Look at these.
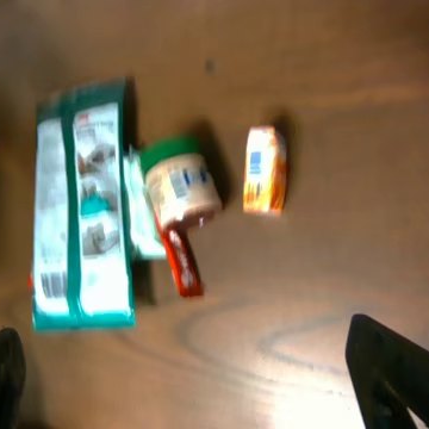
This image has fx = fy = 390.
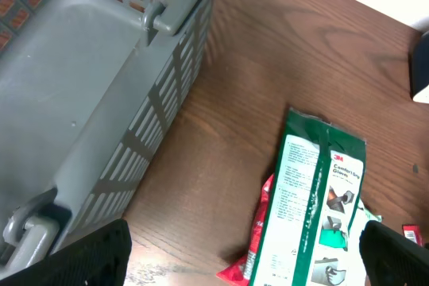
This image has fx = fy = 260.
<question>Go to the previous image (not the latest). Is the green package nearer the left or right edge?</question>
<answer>left</answer>
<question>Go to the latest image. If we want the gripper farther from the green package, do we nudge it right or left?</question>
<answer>left</answer>
